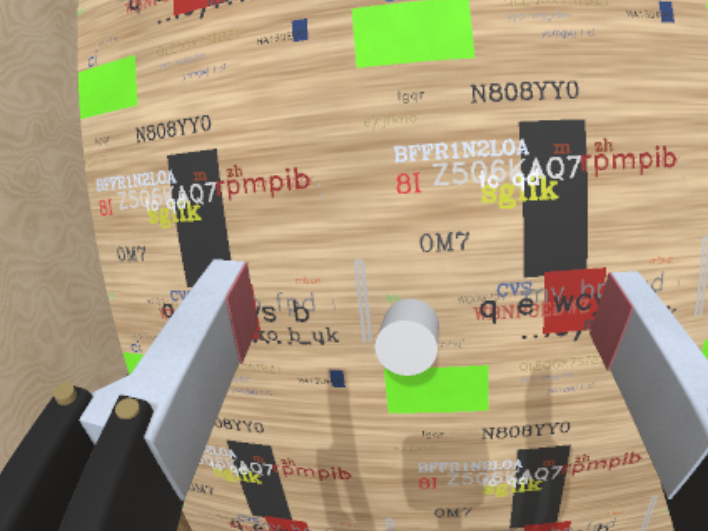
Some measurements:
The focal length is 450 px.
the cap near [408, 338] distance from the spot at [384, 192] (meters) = 0.07
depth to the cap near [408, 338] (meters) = 0.21
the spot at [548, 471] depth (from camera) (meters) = 0.25
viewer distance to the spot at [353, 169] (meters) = 0.22
